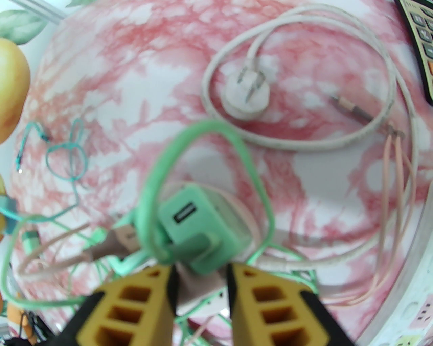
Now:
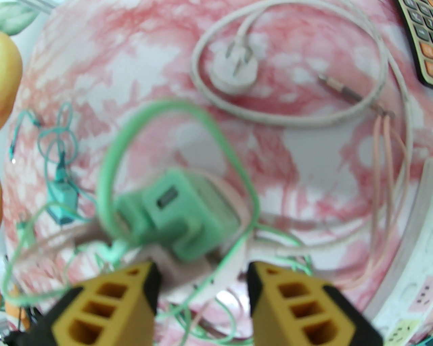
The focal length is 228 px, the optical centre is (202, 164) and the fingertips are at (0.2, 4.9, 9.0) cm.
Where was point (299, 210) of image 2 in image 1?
[307, 234]
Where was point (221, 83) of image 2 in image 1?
[232, 109]
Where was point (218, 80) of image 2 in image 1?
[229, 105]
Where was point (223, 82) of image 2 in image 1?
[235, 108]
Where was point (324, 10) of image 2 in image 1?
[335, 30]
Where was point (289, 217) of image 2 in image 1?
[297, 239]
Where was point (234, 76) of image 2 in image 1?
[246, 102]
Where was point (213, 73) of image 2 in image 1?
[225, 98]
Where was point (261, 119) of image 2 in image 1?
[275, 143]
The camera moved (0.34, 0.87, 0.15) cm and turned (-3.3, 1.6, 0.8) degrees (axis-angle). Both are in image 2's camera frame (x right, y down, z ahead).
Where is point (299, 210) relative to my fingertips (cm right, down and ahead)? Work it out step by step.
Same point in image 1: (307, 234)
Lens distortion: small
Corrected for the turn = (307, 234) rotated by (3.3, -1.6, -0.8) degrees = (299, 218)
Shift in y = 218 - 210 = 8 px, too small to triangulate
Estimated depth ≈ 15.0 cm
Right of the camera ≈ 7.0 cm
Down from the camera ≈ 3.3 cm
Offset = (right, down, depth) - fingertips = (7.0, 3.3, 15.0) - (0.2, 4.9, 9.0) = (6.8, -1.6, 6.0) cm
Between the fingers? no
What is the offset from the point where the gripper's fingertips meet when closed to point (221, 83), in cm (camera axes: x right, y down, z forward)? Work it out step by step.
Same point in image 1: (232, 109)
Lens distortion: small, but there's too little parallax to triangulate reliably
Estimated depth ≈ 15.4 cm
Right of the camera ≈ 1.3 cm
Down from the camera ≈ -5.7 cm
Offset = (right, down, depth) - fingertips = (1.3, -5.7, 15.4) - (0.2, 4.9, 9.0) = (1.1, -10.6, 6.4) cm
Between the fingers? no
